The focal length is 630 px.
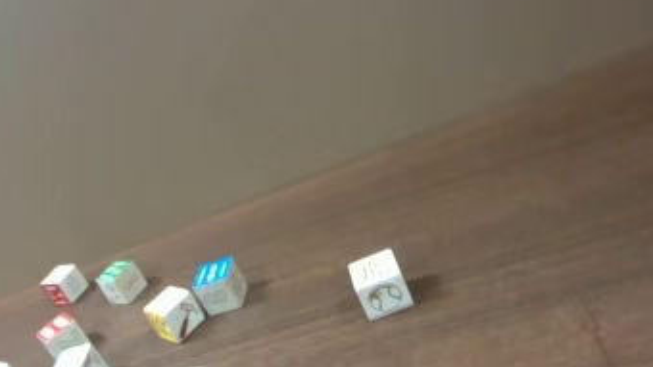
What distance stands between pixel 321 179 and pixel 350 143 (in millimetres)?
47

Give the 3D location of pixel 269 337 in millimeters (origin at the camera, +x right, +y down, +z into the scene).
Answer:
(-40, 107, 429)

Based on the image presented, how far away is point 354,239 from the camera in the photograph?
500 millimetres

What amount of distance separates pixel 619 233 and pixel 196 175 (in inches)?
15.46

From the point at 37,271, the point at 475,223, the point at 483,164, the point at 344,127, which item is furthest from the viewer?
the point at 37,271

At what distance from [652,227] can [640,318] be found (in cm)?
7.6

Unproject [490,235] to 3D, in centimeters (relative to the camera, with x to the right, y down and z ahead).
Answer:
(10.7, 3.5, 43.6)

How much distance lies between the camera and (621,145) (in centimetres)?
47.3

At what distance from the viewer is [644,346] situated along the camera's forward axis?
1.032 feet

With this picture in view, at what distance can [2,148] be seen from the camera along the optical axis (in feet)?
2.020

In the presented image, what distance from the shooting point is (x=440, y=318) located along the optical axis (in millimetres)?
383

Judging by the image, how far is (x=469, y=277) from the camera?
0.405m

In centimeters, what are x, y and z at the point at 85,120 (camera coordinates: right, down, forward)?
(-24.5, -6.5, 60.7)

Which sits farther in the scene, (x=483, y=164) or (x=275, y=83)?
(x=275, y=83)

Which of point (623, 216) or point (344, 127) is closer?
point (623, 216)

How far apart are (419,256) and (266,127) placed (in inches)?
9.37

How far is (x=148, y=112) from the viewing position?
0.607m

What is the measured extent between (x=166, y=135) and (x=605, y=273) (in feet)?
1.360

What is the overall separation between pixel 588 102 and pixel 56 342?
481 mm

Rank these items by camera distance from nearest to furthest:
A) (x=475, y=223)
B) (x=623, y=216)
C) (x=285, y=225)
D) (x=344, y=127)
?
1. (x=623, y=216)
2. (x=475, y=223)
3. (x=285, y=225)
4. (x=344, y=127)

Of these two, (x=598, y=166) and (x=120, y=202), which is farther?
(x=120, y=202)

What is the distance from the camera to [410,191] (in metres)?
0.532

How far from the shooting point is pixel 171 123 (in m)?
0.613
